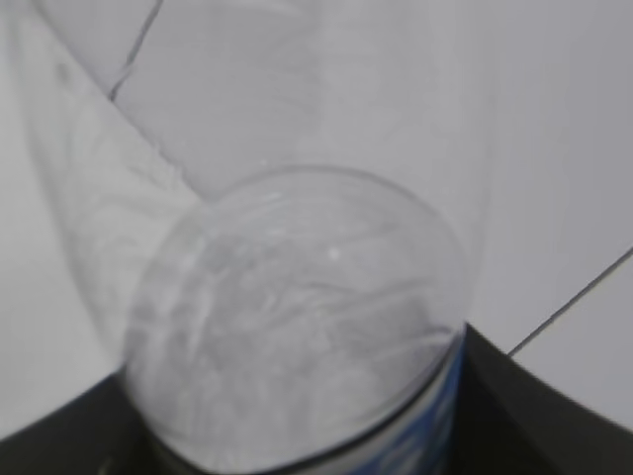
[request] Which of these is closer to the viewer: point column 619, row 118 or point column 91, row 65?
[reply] point column 619, row 118
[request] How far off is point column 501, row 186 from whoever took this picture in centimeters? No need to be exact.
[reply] 33 centimeters
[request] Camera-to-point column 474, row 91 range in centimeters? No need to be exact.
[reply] 33 centimeters
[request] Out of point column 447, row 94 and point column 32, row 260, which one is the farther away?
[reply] point column 447, row 94
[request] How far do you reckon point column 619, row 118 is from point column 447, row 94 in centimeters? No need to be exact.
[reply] 10 centimeters
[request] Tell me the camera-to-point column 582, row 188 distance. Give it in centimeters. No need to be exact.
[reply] 31 centimeters
